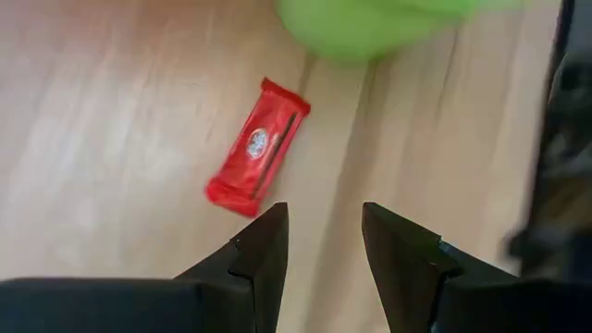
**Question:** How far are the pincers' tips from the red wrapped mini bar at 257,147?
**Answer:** 0.108 m.

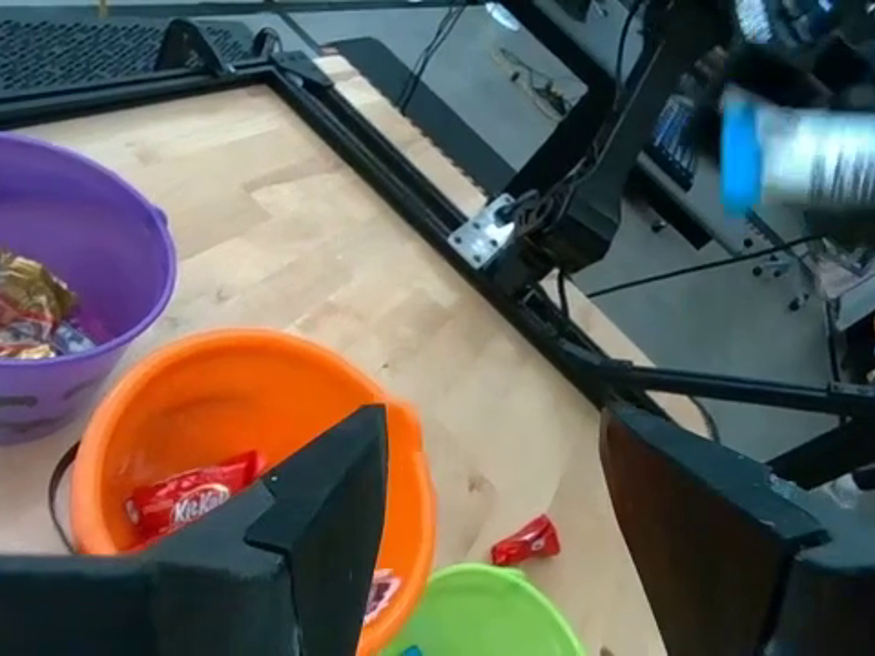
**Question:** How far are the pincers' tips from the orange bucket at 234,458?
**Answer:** 0.300 m.

